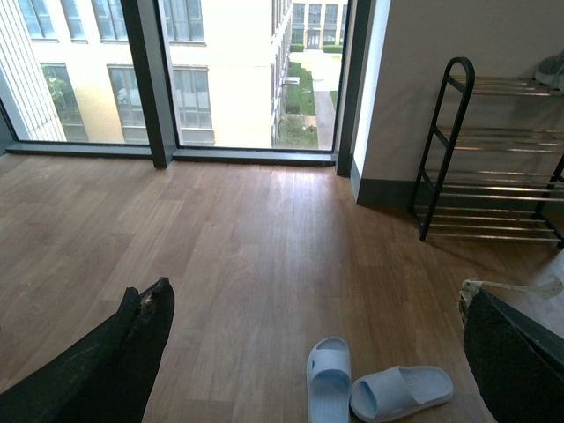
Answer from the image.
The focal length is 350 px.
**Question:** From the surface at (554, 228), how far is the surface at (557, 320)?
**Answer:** 40.6 centimeters

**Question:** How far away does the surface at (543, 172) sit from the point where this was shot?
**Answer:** 114.6 centimeters

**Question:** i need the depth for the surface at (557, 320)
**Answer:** 82.2 centimeters

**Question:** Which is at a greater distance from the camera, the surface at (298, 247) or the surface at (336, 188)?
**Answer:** the surface at (336, 188)

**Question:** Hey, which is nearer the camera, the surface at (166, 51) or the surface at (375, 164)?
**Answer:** the surface at (375, 164)

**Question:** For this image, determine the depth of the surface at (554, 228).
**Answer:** 110.0 centimeters

